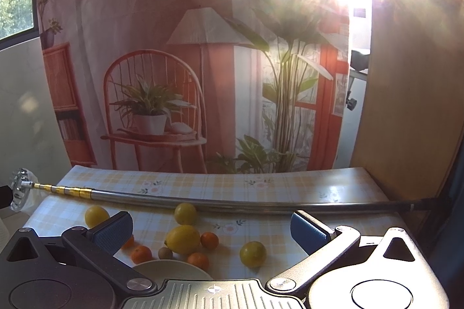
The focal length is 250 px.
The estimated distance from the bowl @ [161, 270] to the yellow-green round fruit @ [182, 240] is 65 mm.
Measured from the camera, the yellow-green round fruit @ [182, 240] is 412 mm away.
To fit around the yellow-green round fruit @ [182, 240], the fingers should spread 56 mm.
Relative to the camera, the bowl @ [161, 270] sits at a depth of 385 mm.
